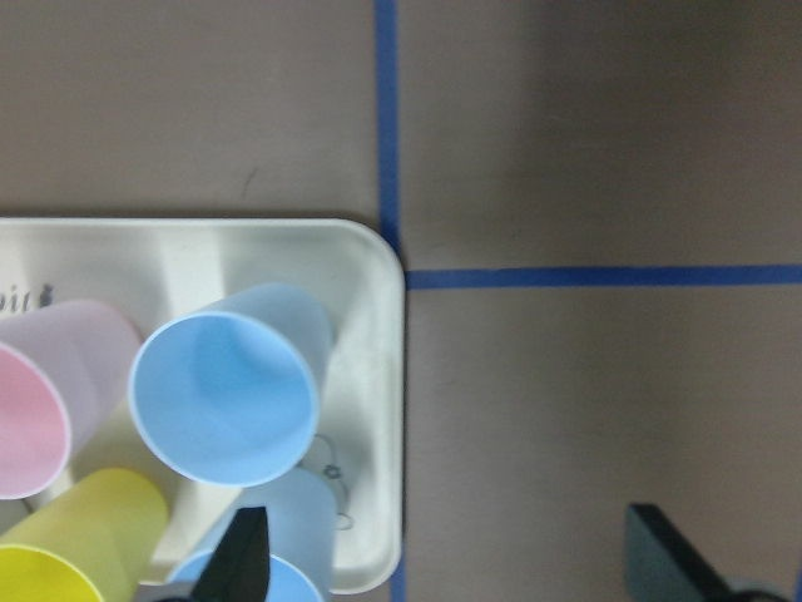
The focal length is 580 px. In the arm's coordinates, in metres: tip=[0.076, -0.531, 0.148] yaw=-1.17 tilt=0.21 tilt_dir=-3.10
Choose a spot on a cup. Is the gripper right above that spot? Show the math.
Cup: at (227, 379)
Going straight down, the gripper lands at: (448, 329)
Gap right in the picture ≈ -0.109 m
Gap up in the picture ≈ -0.016 m
Picture right, in the arm's axes = (cos(yaw), sin(yaw)) = (cos(-1.17), sin(-1.17)) = (0.390, -0.921)
Picture up, in the arm's axes = (-sin(yaw), cos(yaw)) = (0.921, 0.390)
Move = gap right × picture right + gap up × picture up = -0.109 × (0.390, -0.921) + (-0.016) × (0.921, 0.390) = (-0.057, 0.094) m
Goal = tip + move = (0.076, -0.531) + (-0.057, 0.094) = (0.019, -0.437) m
Length of the move = √((-0.057)² + 0.094²) = 0.110 m
Lined up (within 0.02 m)? 0.110 ≥ 0.02, so no
